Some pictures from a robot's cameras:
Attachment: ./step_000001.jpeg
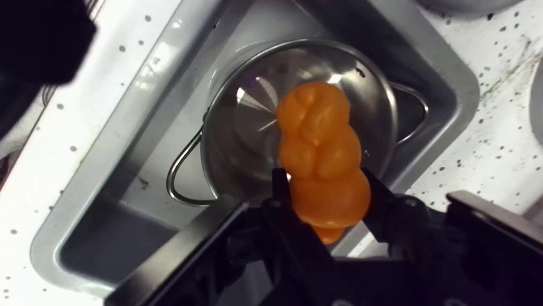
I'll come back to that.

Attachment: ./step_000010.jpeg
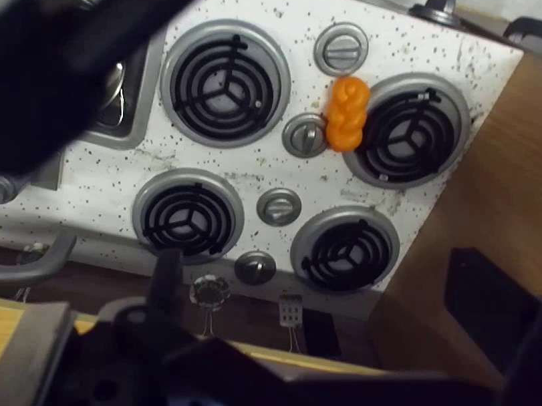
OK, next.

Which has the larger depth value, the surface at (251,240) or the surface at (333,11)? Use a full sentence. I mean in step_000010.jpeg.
Of the surface at (251,240) and the surface at (333,11), the one sitting further away is the surface at (251,240).

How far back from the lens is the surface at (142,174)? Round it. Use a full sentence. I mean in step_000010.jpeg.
The picture puts the surface at (142,174) at a depth of 55 centimetres.

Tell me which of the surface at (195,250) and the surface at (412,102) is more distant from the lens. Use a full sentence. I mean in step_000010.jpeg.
From the camera's viewpoint, the farther of the surface at (195,250) and the surface at (412,102) is the surface at (195,250).

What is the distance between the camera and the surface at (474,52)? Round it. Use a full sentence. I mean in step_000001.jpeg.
The surface at (474,52) has a depth from the camera of 19 centimetres.

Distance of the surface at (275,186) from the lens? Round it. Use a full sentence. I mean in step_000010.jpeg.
By my estimate, the surface at (275,186) is 57 centimetres from the camera.

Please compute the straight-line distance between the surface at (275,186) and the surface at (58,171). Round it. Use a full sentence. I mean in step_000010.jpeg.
Taking depth into account, the surface at (275,186) and the surface at (58,171) are 25 centimetres apart.

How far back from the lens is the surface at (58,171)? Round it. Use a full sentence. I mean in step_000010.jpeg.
Looking through the camera, the surface at (58,171) is about 54 centimetres away.

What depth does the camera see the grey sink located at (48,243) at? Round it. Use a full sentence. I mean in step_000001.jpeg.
The range from the camera to the grey sink located at (48,243) is 18 centimetres.

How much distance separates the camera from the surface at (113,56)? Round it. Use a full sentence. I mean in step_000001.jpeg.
The surface at (113,56) appears at a camera distance of 15 centimetres.

